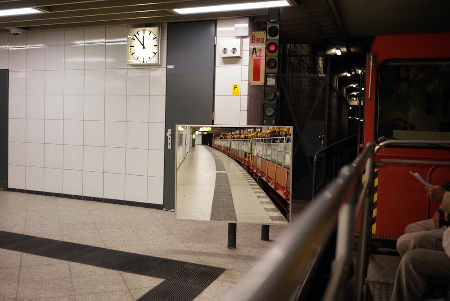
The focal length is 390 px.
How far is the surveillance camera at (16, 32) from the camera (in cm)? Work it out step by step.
Endpoints: (9, 31), (22, 31)
Actual size ≈ 25.7 cm
Size in pixels = 22 - 9 = 13 px
Depth = focal length · actual size / size in pixels = 390 · 25.7 / 13 = 771.0 cm
